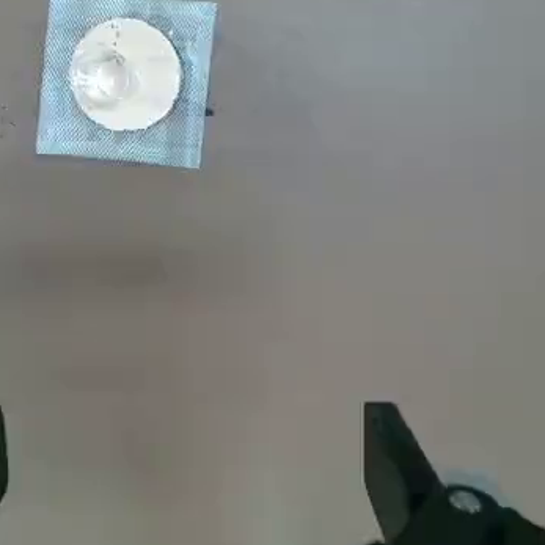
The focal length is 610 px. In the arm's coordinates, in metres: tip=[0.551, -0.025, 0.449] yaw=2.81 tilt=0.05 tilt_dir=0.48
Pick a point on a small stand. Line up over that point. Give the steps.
Small stand: pixel (123, 74)
Where the gripper would land: (231, 181)
Error right in the picture ≈ -0.077 m
Error up in the picture ≈ 0.097 m
Picture right, in the arm's axes = (cos(yaw), sin(yaw)) = (cos(2.81), sin(2.81)) = (-0.946, 0.326)
Picture up, in the arm's axes = (-sin(yaw), cos(yaw)) = (-0.326, -0.946)
Move = error right * picture right + error up * picture up = -0.077 * (-0.946, 0.326) + 0.097 * (-0.326, -0.946) = (0.041, -0.117) m
Goal = tip + move = (0.551, -0.025) + (0.041, -0.117) = (0.592, -0.142) m
Distance to move = sqrt(0.041^2 + (-0.117)^2) = 0.124 m
Already lined up (within 0.02 m)? 0.124 >= 0.02, so no
